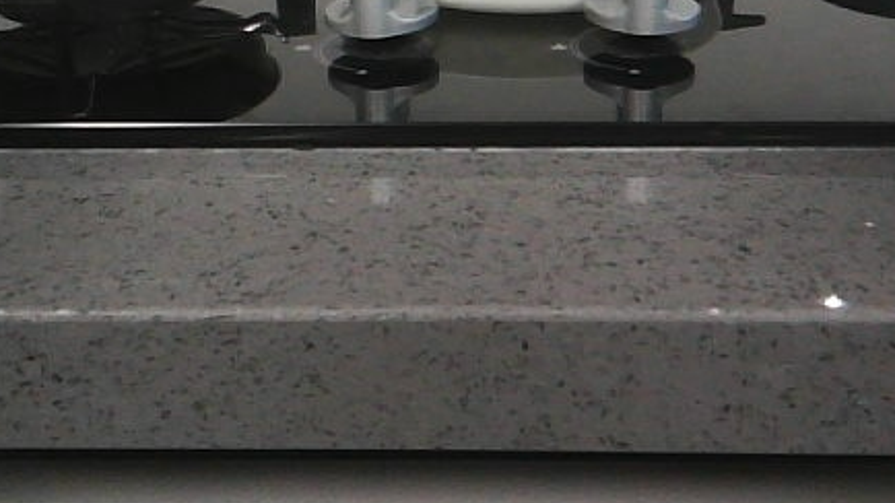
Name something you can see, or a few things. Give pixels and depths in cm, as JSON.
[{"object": "black glass cooktop", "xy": [300, 46], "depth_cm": 84.2}]
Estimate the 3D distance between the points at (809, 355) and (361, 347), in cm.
10.4
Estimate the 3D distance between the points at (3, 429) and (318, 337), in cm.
8.3
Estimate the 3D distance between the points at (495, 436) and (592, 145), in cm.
10.0
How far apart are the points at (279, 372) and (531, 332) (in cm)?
6.0
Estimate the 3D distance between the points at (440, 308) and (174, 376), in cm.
6.5
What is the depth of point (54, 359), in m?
0.24
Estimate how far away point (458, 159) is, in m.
0.31
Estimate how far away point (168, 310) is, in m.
0.23
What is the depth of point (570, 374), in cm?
23.7
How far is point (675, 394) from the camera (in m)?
0.24
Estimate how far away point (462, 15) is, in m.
0.41
